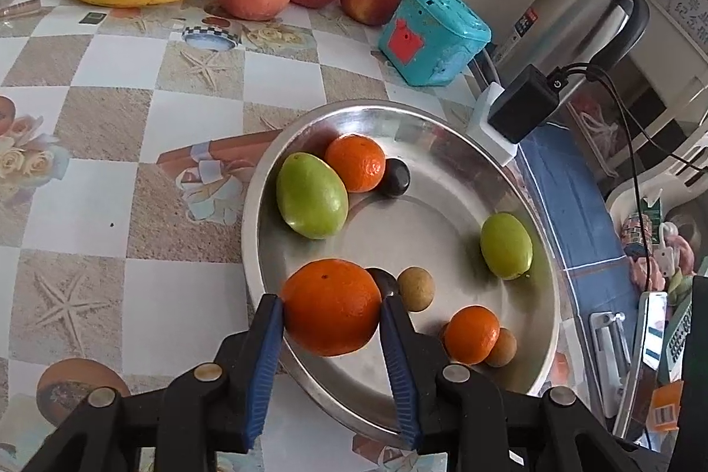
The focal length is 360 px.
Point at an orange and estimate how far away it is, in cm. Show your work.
Position in the image: (332, 297)
Edge pixels: (324, 259), (339, 354)
Size in the image = sqrt((339 - 324)**2 + (354 - 259)**2) = 96 px
True size ~ 3.4 cm
Distance from the camera = focal length * true size / size in the image = 360 * 3.4 / 96 = 12.8 cm
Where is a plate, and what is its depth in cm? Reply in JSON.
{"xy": [430, 228], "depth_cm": 26.0}
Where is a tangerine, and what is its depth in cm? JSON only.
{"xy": [469, 337], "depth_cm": 19.3}
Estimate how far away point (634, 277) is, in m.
0.360
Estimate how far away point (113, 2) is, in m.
0.246
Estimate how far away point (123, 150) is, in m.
0.200
